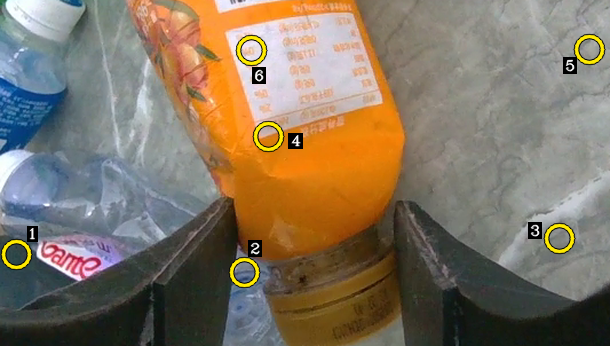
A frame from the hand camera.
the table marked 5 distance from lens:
119 millimetres.
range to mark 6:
117 millimetres.
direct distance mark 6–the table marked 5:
85 millimetres.
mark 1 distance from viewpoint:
279 millimetres.
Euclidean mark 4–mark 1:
225 millimetres.
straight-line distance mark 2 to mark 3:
98 millimetres.
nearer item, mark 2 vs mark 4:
Mark 4.
